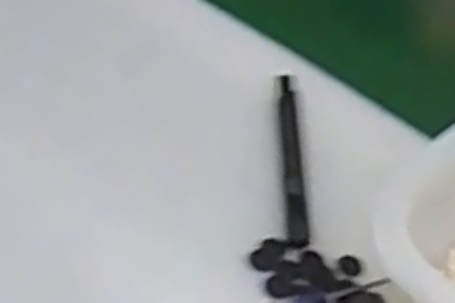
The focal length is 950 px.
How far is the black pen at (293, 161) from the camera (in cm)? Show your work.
Edge pixels: (286, 74), (298, 247)
Actual size parallel to the image plane ≈ 10.0 cm
Size in pixels = sqrt((298 - 286)^2 + (247 - 74)^2) = 173 px
Distance = focal length * actual size / size in pixels = 950 * 10.0 / 173 = 54.9 cm
